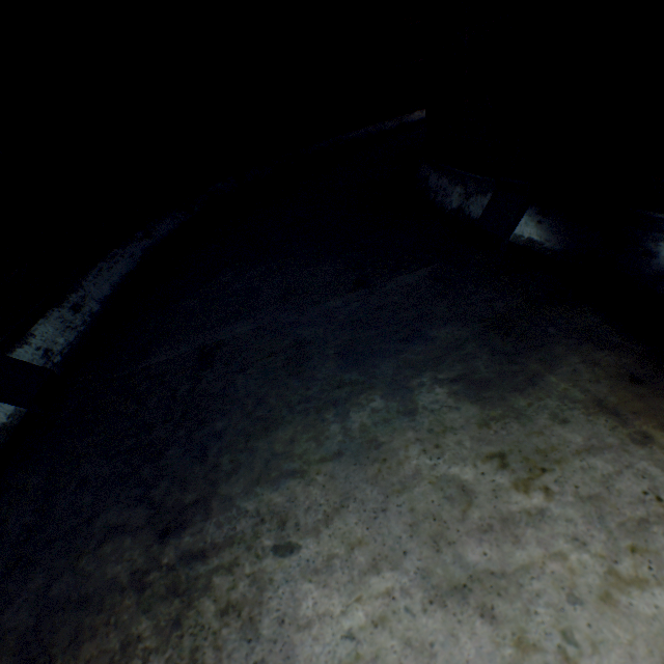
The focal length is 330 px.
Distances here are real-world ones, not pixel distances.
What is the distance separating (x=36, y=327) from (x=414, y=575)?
1351 mm

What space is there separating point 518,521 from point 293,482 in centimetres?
36

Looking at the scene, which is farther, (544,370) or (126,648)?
(544,370)

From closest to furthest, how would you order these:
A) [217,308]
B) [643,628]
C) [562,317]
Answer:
1. [643,628]
2. [562,317]
3. [217,308]

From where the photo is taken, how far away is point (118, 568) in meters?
0.55

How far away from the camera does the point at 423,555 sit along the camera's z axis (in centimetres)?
47

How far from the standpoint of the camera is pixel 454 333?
830mm

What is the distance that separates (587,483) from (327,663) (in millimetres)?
434

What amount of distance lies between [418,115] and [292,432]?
4.43 metres

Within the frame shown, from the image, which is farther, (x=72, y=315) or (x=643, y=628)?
(x=72, y=315)

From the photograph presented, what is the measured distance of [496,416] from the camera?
0.62 m

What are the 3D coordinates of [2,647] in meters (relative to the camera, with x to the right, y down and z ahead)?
(-0.49, 0.47, 0.49)

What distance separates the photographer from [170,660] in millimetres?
437

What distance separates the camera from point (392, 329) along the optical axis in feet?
2.95

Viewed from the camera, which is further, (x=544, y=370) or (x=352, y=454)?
(x=544, y=370)

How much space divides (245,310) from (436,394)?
0.74 m

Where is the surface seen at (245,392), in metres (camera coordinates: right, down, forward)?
(-0.22, 0.15, 0.83)

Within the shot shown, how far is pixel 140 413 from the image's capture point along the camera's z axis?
0.85m

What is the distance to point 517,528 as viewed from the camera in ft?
1.54

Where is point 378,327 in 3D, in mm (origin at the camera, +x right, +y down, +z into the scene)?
(128, -13, 921)

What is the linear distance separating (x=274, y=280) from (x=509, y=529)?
1.09m

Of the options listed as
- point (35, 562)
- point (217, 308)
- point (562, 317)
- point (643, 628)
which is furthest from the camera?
point (217, 308)

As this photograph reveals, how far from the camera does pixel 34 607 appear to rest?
53cm
